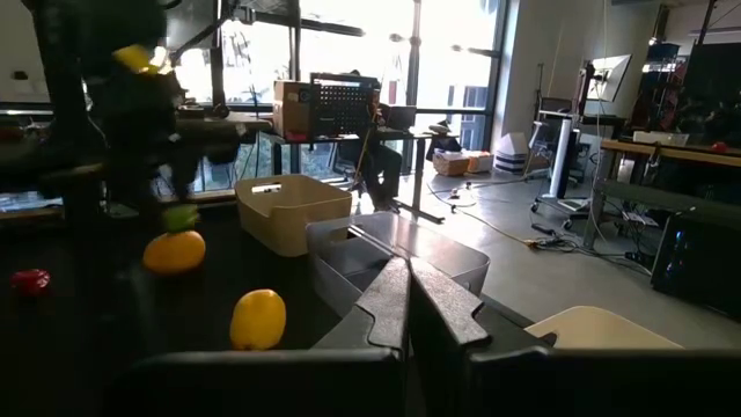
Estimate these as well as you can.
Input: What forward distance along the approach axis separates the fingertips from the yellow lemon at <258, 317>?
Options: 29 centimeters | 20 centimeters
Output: 20 centimeters
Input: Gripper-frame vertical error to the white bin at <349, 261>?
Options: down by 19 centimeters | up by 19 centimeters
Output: down by 19 centimeters
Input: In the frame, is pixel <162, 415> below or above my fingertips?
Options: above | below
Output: below
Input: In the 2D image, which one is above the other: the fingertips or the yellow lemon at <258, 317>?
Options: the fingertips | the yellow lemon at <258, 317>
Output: the fingertips
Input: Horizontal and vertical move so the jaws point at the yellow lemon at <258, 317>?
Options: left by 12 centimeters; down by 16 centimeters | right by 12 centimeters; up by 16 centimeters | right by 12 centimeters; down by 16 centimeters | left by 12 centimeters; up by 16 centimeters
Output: left by 12 centimeters; down by 16 centimeters
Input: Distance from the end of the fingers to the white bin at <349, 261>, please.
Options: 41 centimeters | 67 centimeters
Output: 41 centimeters
